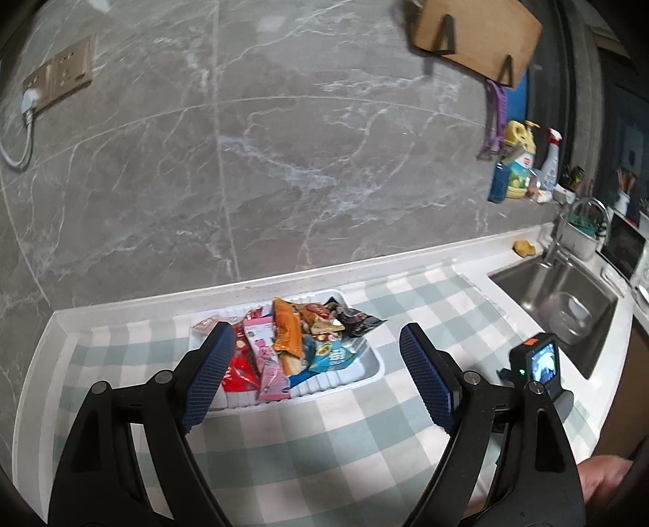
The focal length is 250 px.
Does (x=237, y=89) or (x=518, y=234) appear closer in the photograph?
(x=237, y=89)

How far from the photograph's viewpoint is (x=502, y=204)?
26.05 inches

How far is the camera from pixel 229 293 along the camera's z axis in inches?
19.02

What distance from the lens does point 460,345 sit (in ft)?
1.419

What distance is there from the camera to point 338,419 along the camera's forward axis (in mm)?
318

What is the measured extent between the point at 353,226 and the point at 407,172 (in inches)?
6.51

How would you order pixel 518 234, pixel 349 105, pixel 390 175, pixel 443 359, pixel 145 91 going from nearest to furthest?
pixel 443 359
pixel 145 91
pixel 349 105
pixel 390 175
pixel 518 234

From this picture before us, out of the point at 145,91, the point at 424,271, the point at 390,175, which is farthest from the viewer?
the point at 424,271

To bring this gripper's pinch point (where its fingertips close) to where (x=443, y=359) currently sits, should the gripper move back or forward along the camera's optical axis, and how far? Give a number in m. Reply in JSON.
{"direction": "back", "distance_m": 0.049}

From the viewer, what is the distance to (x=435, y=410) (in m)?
0.071

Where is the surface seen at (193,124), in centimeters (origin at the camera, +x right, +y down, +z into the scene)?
(-18.9, -21.0, 30.9)

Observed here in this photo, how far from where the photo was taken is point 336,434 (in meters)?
0.297

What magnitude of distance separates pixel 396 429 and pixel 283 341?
225mm

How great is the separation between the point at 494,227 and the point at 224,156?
2.766ft

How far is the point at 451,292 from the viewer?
57.7 cm

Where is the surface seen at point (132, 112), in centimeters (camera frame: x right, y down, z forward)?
(-28.6, -23.2, 25.6)

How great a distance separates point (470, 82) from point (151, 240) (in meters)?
0.764

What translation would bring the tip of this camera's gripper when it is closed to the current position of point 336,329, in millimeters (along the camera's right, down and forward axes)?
(33, 79, 282)

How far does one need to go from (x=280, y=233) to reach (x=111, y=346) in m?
0.456

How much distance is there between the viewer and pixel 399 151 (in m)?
0.449

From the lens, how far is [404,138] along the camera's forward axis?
1.428 feet

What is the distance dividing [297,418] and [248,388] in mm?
89

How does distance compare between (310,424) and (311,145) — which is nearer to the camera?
(310,424)

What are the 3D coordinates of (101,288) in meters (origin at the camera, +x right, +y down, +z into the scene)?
(-0.459, 0.057, 0.387)

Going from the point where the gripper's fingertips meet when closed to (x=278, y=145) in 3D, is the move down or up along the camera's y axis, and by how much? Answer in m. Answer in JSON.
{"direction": "up", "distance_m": 0.225}

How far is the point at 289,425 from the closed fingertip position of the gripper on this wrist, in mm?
273

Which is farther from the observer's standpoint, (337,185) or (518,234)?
(518,234)
